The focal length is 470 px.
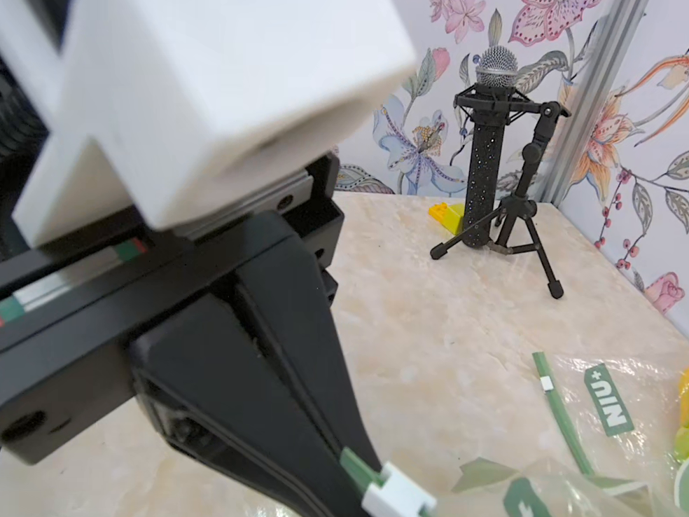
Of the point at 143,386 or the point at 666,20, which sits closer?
the point at 143,386

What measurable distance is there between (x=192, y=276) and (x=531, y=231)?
552 millimetres

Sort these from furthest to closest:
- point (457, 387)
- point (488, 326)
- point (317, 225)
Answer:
point (488, 326), point (457, 387), point (317, 225)

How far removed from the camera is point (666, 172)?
0.63 m

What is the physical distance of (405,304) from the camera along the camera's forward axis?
52.7cm

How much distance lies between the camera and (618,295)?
2.004 feet

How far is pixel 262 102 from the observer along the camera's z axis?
5.2cm

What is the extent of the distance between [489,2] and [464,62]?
0.08 meters

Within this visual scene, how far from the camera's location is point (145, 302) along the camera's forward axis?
0.11 metres

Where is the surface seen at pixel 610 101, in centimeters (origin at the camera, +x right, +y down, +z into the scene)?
(44.5, -24.3, 74.6)

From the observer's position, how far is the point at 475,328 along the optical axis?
51.1 cm

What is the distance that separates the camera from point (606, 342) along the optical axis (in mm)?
524

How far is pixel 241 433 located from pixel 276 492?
20 millimetres

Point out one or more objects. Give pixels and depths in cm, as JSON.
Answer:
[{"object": "white slider", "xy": [400, 506], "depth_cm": 10.1}]

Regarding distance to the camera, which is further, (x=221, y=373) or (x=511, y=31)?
(x=511, y=31)

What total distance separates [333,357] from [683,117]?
72.2 centimetres

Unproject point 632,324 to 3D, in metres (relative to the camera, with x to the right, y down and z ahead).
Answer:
(0.376, 0.079, 0.564)

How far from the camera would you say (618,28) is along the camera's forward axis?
0.71 m
